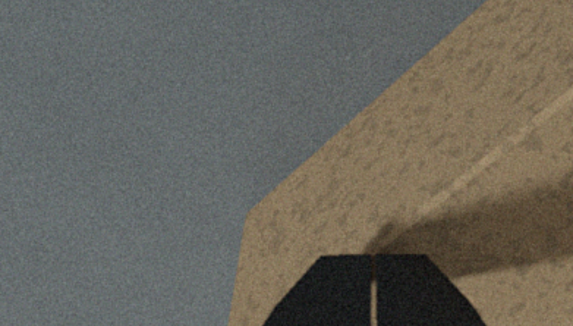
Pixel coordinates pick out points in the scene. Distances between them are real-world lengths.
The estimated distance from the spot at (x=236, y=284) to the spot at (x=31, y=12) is 54 mm.
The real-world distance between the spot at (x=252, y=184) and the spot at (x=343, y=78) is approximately 28 mm.
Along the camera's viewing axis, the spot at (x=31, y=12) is 135 mm out.
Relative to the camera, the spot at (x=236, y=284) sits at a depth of 137 mm.
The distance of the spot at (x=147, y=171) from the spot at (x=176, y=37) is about 27 mm.
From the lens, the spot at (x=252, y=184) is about 151 mm away.
